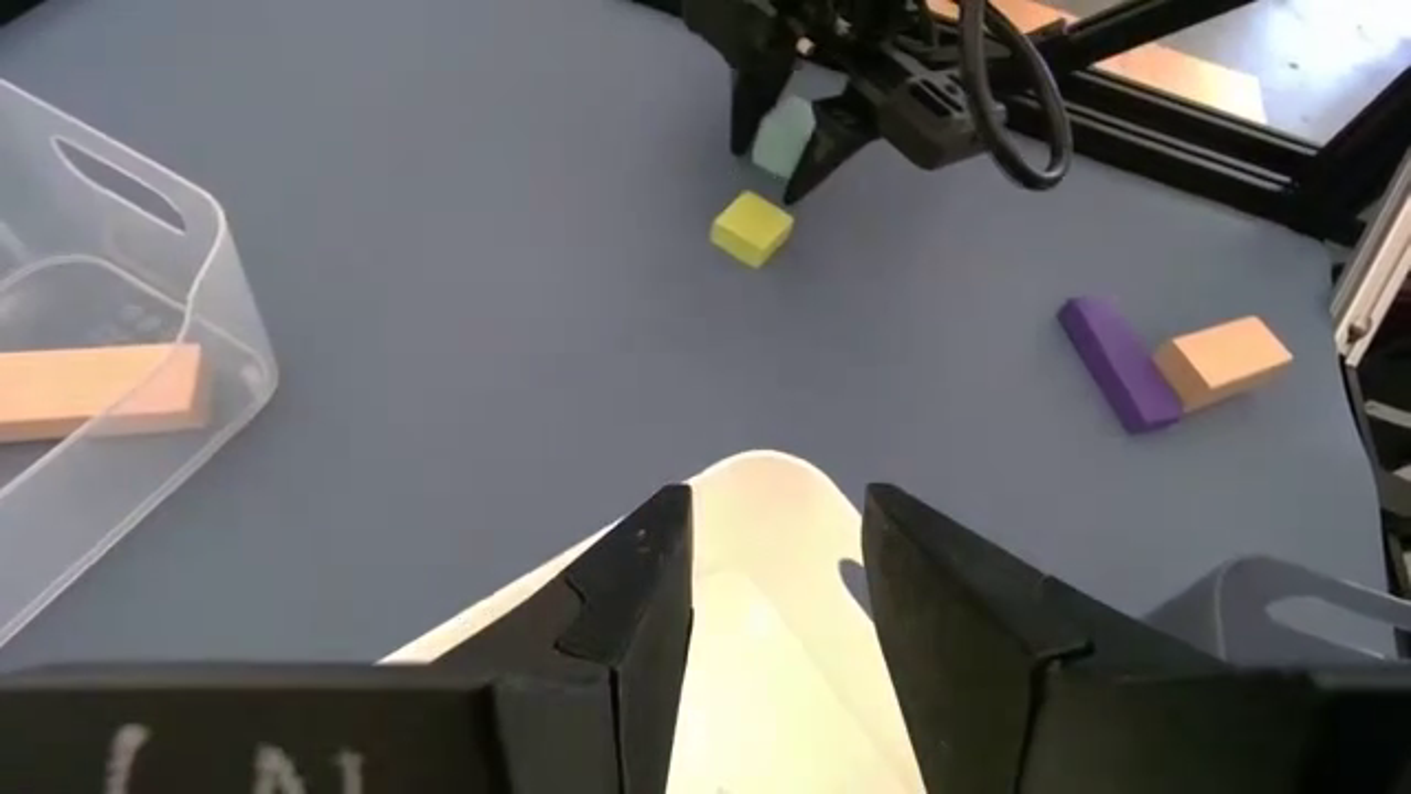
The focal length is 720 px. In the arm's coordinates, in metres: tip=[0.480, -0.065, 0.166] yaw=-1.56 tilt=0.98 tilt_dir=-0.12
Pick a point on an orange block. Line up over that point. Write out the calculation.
Orange block: pixel (1224, 356)
Spot straight below the gripper: (649, 735)
Error right in the picture ≈ 0.264 m
Error up in the picture ≈ 0.169 m
Picture right, in the arm's axes = (cos(yaw), sin(yaw)) = (cos(-1.56), sin(-1.56)) = (0.011, -1.000)
Picture up, in the arm's axes = (-sin(yaw), cos(yaw)) = (1.000, 0.011)
Move = error right · picture right + error up · picture up = 0.264 · (0.011, -1.000) + 0.169 · (1.000, 0.011) = (0.172, -0.262) m
Target = tip + move = (0.480, -0.065) + (0.172, -0.262) = (0.652, -0.327) m
Length of the move = √(0.172² + (-0.262)²) = 0.313 m
Lined up before the move (within 0.02 m)? 0.313 ≥ 0.02, so no
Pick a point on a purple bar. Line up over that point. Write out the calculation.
Purple bar: pixel (1114, 362)
Spot straight below the gripper: (649, 735)
Error right in the picture ≈ 0.214 m
Error up in the picture ≈ 0.170 m
Picture right, in the arm's axes = (cos(yaw), sin(yaw)) = (cos(-1.56), sin(-1.56)) = (0.011, -1.000)
Picture up, in the arm's axes = (-sin(yaw), cos(yaw)) = (1.000, 0.011)
Move = error right · picture right + error up · picture up = 0.214 · (0.011, -1.000) + 0.170 · (1.000, 0.011) = (0.172, -0.212) m
Target = tip + move = (0.480, -0.065) + (0.172, -0.212) = (0.652, -0.277) m
Length of the move = √(0.172² + (-0.212)²) = 0.273 m
Lined up before the move (within 0.02 m)? 0.273 ≥ 0.02, so no
